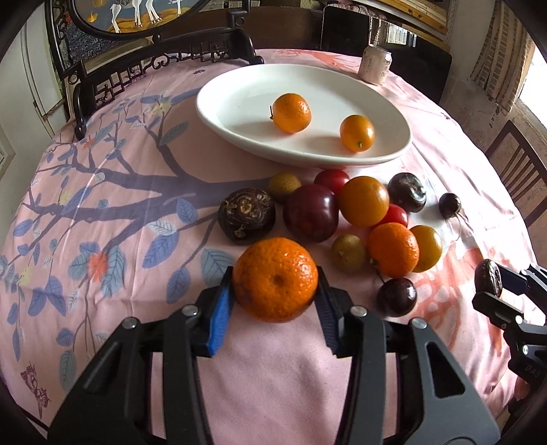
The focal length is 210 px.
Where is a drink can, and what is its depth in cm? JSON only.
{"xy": [375, 62], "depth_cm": 31.5}
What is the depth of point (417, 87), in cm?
113.1
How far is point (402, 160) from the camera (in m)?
0.22
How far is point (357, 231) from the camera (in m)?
0.16
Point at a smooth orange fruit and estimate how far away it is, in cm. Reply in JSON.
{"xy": [274, 278], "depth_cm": 9.5}
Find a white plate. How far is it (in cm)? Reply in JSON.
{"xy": [234, 102], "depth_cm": 23.8}
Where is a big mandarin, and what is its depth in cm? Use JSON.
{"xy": [291, 115], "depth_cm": 18.1}
